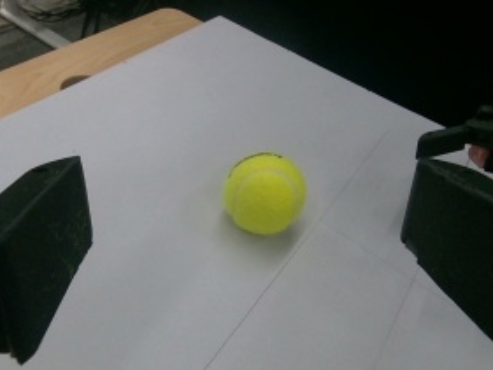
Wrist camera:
How about the loose ball, does it exceed 1 inch across? Format: JSON -> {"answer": true}
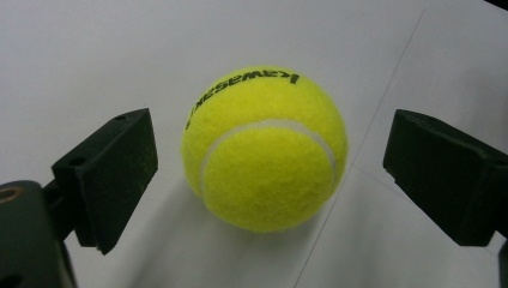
How about the ball, does it exceed 1 inch across? Format: JSON -> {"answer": true}
